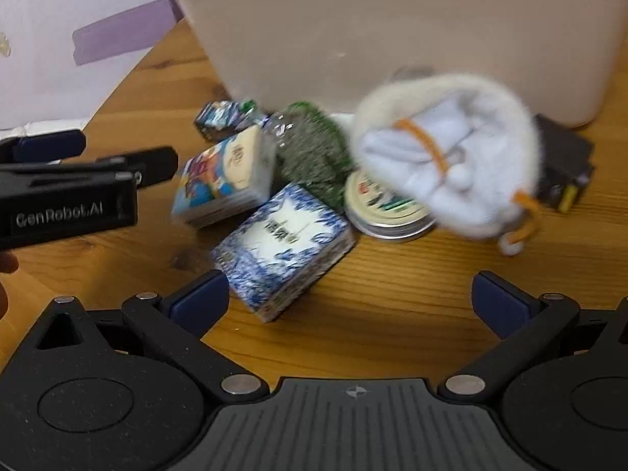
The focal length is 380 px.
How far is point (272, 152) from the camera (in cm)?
22.2
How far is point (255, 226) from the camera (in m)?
0.196
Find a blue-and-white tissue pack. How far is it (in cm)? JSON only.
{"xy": [295, 238], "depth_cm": 18.6}
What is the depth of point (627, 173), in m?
0.198
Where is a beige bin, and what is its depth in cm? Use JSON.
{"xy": [318, 3], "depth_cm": 17.9}
